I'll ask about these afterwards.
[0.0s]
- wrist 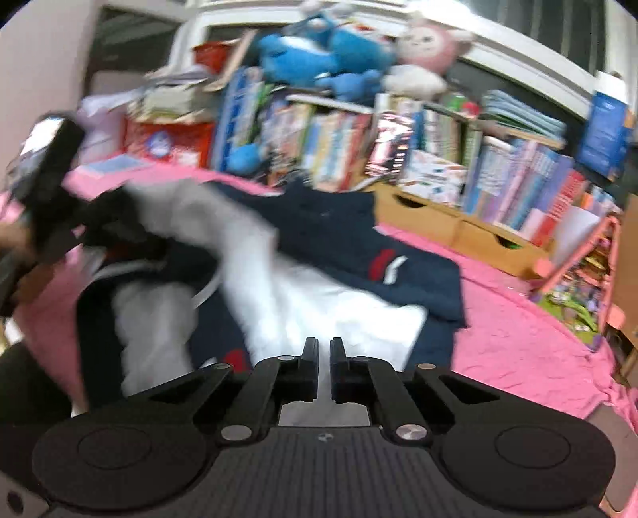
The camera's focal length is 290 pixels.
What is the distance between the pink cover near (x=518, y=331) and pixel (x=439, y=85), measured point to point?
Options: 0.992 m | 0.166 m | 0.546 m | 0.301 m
0.546 m

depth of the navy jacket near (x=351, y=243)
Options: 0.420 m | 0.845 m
0.420 m

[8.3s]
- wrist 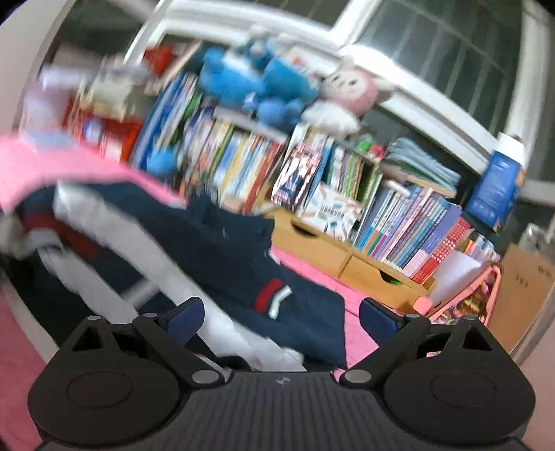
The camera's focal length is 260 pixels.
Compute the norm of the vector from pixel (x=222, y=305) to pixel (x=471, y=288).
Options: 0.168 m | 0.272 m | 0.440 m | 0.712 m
0.440 m

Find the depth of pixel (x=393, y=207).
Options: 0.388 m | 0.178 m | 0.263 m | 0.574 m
0.574 m

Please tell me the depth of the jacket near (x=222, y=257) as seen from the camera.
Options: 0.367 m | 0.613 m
0.367 m

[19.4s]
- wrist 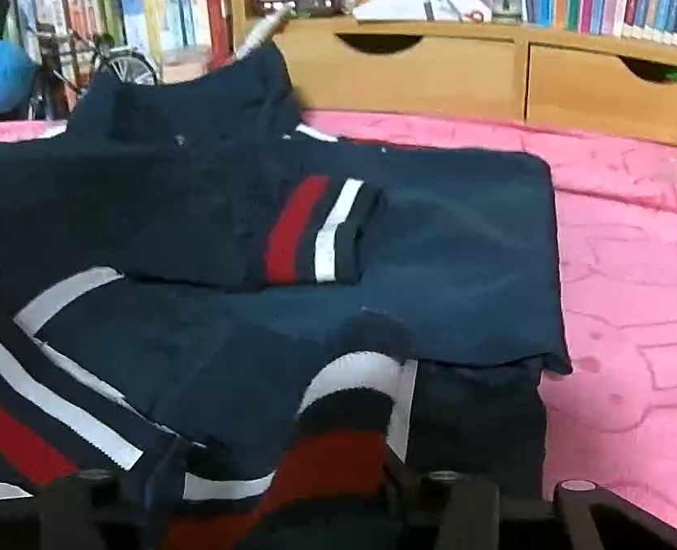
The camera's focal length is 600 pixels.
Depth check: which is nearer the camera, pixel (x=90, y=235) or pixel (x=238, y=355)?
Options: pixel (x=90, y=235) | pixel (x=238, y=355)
pixel (x=238, y=355)

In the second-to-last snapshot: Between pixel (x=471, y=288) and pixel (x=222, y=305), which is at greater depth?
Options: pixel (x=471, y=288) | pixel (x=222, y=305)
pixel (x=471, y=288)

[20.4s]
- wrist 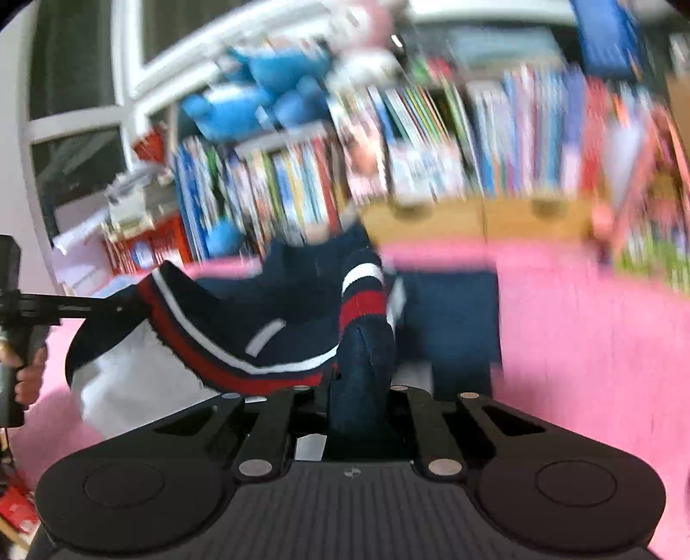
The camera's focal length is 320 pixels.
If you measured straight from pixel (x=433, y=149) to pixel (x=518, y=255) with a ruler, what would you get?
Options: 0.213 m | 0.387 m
0.213 m

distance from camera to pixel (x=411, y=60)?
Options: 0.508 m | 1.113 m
0.508 m

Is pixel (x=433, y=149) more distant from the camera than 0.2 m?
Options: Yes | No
Yes

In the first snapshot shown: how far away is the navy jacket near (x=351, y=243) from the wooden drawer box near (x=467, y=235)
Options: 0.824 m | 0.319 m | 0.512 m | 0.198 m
0.319 m

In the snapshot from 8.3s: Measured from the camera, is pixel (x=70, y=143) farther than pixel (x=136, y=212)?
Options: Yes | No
Yes

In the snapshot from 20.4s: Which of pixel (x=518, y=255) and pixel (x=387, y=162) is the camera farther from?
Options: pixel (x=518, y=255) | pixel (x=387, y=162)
pixel (x=387, y=162)

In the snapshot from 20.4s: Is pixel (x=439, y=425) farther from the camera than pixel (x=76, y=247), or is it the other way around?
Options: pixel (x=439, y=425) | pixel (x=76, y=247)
pixel (x=76, y=247)

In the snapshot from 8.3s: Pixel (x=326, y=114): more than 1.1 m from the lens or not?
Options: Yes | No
No

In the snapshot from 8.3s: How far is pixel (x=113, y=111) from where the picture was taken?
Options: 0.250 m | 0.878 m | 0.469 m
0.469 m

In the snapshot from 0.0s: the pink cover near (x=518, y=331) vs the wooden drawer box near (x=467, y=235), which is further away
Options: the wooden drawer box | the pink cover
the wooden drawer box

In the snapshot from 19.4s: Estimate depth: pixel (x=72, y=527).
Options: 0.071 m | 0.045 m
0.071 m

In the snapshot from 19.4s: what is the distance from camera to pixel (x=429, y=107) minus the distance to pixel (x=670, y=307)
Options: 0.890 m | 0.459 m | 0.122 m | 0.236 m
0.236 m

